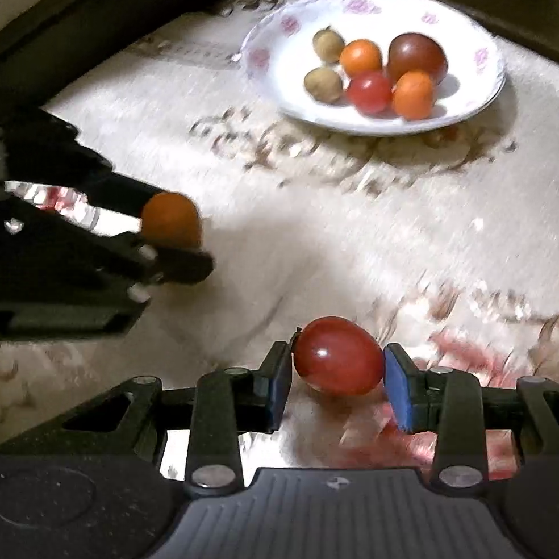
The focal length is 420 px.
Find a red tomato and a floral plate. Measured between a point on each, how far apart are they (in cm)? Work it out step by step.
Red tomato: at (338, 355), depth ~ 13.3 cm
Floral plate: at (475, 101), depth ~ 24.3 cm
Gap in the image plane ~ 15.3 cm
Depth gap = 24.3 - 13.3 = 11.0 cm
Straight-line distance = sqrt(gap in the image plane**2 + depth gap**2) = sqrt(15.3**2 + 11.0**2) = 18.8 cm
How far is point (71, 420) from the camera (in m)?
0.064
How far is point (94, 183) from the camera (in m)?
0.175
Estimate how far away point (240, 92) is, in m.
0.289
